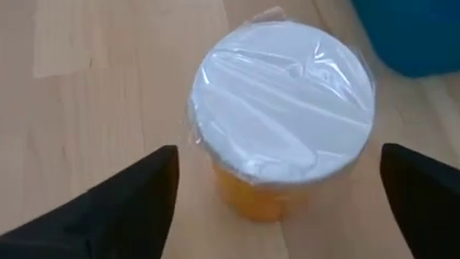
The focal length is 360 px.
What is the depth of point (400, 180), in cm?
9.7
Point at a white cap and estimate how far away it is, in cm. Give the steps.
Position in the image: (282, 107)
Edges: (190, 102), (374, 102)
Apparent size = 374 - 190 = 184 px
Actual size ≈ 4.7 cm
Depth = focal length · actual size / apparent size = 360 · 4.7 / 184 = 9.2 cm
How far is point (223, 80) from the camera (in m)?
0.092
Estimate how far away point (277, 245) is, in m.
0.131
